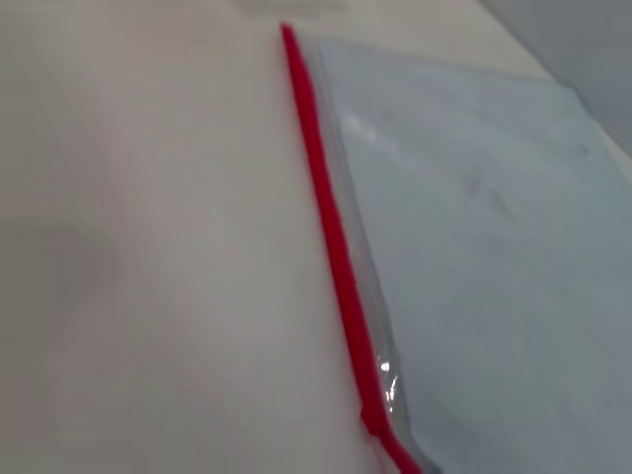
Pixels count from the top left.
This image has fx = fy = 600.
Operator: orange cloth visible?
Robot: Nope
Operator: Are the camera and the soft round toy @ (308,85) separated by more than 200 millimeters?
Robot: This image doesn't seem to have a soft round toy in it.
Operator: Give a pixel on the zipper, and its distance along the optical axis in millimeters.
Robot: (331,232), 275 millimeters
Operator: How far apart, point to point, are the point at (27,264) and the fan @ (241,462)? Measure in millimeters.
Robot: There isn't a fan in this view.
